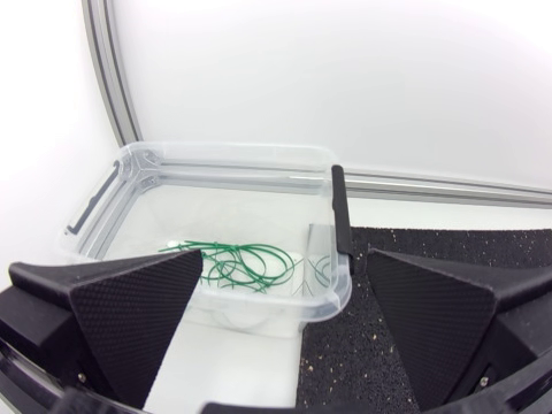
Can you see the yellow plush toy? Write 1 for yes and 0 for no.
0
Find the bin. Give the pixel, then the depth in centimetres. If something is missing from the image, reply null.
[144, 173], 33.5 centimetres
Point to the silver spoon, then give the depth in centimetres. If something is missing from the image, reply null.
null
